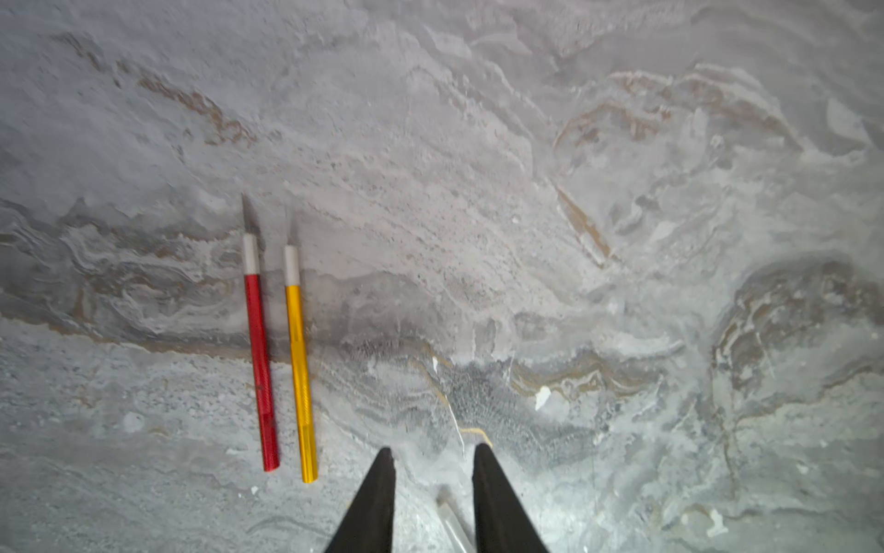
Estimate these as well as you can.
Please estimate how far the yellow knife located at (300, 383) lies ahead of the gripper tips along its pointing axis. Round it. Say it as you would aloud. two inches
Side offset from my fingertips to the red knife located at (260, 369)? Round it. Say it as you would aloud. left three inches
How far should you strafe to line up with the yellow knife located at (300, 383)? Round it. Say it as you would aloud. left three inches
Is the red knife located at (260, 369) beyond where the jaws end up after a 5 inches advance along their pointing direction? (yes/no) no
